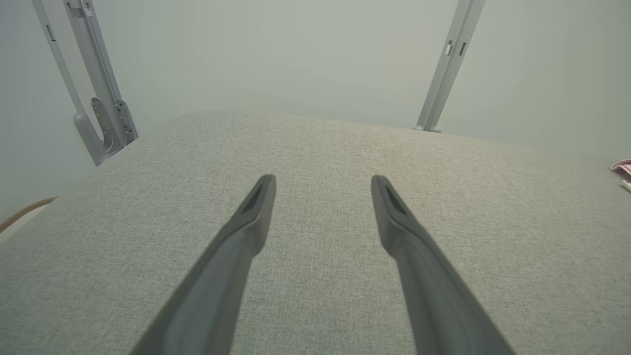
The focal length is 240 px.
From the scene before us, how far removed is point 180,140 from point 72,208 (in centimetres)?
14.7

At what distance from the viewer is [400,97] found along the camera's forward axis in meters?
0.68

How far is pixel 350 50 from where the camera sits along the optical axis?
605 mm

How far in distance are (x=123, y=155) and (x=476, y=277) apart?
1.367 feet

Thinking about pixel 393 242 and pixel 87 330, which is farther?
pixel 87 330

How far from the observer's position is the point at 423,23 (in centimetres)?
56.2

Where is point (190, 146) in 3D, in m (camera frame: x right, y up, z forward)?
(-0.172, 0.032, 0.326)

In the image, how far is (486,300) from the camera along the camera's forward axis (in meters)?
0.18

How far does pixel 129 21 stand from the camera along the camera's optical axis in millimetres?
592

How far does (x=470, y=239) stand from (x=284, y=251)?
17.6 cm

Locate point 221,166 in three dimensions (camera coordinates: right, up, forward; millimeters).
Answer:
(-114, 4, 291)

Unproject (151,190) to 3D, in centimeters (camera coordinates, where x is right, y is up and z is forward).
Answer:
(-17.5, -2.2, 25.1)

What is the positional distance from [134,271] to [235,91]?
1.963 feet

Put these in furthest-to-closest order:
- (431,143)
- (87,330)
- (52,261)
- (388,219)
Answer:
1. (431,143)
2. (52,261)
3. (87,330)
4. (388,219)

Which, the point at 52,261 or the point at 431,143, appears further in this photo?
the point at 431,143

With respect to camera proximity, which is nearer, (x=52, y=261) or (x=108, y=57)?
(x=52, y=261)

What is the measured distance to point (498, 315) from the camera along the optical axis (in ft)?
0.57

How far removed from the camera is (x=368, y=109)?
0.70 meters

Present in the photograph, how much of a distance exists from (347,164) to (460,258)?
0.515 ft

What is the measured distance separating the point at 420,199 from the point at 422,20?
50.2 cm

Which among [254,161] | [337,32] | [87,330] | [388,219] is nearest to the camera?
[388,219]

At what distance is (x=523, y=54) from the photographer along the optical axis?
598 mm

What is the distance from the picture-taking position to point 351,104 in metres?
0.69
